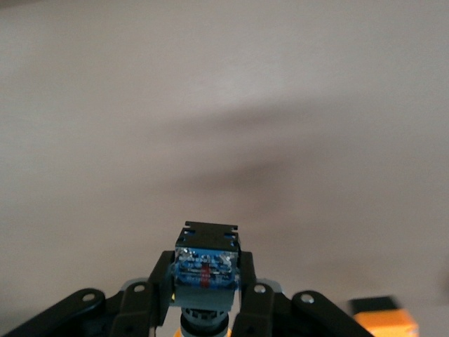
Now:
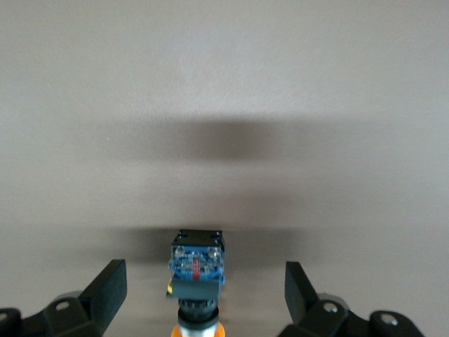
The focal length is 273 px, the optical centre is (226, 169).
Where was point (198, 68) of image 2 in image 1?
[325, 42]
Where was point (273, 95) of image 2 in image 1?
[365, 48]
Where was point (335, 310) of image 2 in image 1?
on the gripper
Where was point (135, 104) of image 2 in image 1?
[295, 66]
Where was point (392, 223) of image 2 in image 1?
[436, 105]
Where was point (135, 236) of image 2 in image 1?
[298, 135]
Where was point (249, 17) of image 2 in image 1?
[349, 11]
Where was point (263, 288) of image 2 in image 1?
[368, 152]
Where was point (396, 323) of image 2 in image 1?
on the gripper
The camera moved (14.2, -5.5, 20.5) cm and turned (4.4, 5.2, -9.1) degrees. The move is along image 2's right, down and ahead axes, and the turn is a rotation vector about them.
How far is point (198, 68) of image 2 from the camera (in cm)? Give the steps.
In image 1: (325, 42)
Lens distortion: small
Without the rotation = (325, 42) rotated by (-4.4, -5.2, 9.1) degrees = (311, 84)
Disparity in x = 311 - 198 = 113 px
Pixels from centre = 311 - 226 = 85 px
Depth = (focal length × move right - pixels from centre × move ahead) / disparity = (273 × 14.2 - 85 × 20.5) / 113 = (3876.6 - 1742.5) / 113 = 2134.1 / 113 = 18.9 cm
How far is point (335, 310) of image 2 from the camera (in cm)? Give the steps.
In image 1: it moves with the camera, so can't triangulate
Depth by eye ≈ 10.2 cm
